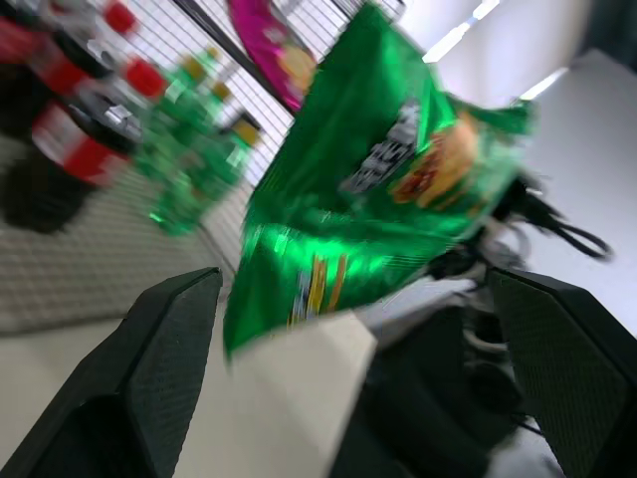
Of the spot at 196,343 and the spot at 143,374, the more distant from the viewpoint is the spot at 196,343.
The depth offset of the spot at 46,258 relative to the spot at 499,278 is 0.195 m.
In camera coordinates, the spot at 515,290 has a depth of 0.090 m.
The distance separating the spot at 499,278 and the spot at 534,282 is roughly 0.015 m.
Between the spot at 534,282 and the spot at 102,238, the one more in the foreground is the spot at 534,282.
The spot at 143,374 and the spot at 102,238 are 0.344 m apart.
Straight-line distance, the spot at 196,343 to the spot at 515,290: 0.073 m.
